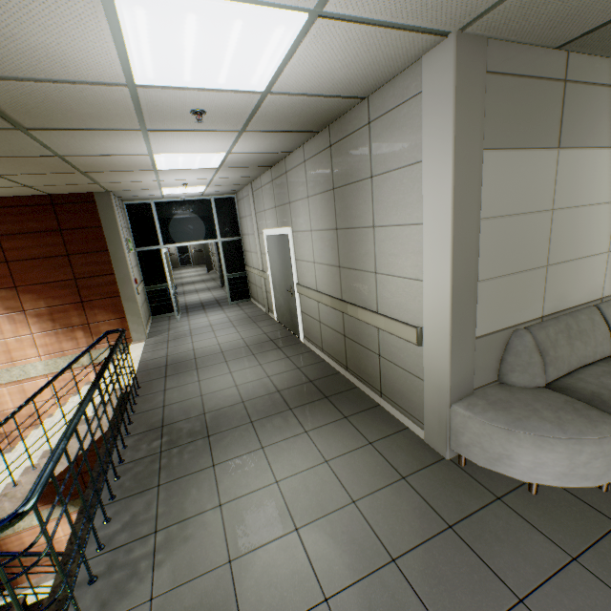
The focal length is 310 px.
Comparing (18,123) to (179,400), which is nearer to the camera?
(18,123)

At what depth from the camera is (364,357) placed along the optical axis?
3910 millimetres

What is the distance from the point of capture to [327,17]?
1704 mm

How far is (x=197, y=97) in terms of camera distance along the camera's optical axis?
2.50 metres

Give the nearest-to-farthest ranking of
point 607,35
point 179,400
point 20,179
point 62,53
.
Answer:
point 62,53
point 607,35
point 179,400
point 20,179

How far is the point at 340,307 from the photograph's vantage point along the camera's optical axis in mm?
4141

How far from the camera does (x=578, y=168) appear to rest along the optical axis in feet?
9.00

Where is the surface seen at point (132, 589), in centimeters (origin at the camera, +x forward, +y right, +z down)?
(202, -115, 188)

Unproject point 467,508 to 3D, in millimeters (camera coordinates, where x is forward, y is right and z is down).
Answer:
(2324, 1231, 1543)

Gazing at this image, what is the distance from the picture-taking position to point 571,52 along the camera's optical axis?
2426 mm

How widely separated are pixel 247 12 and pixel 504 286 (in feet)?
8.80

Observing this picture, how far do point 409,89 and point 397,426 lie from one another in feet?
10.4

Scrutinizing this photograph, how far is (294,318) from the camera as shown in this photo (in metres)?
6.18

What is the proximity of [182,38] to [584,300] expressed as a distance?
13.7 ft

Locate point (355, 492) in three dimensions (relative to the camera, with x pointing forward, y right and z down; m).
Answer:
(2.56, 0.42, 1.57)

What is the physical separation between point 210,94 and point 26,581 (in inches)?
440

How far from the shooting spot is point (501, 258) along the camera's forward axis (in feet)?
8.49

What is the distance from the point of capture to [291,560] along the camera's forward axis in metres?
2.09

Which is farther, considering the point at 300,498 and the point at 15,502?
the point at 15,502

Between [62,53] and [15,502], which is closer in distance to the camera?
[62,53]

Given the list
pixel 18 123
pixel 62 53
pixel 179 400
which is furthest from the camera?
pixel 179 400

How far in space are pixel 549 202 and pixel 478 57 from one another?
1.39 metres

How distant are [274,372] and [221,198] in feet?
20.7
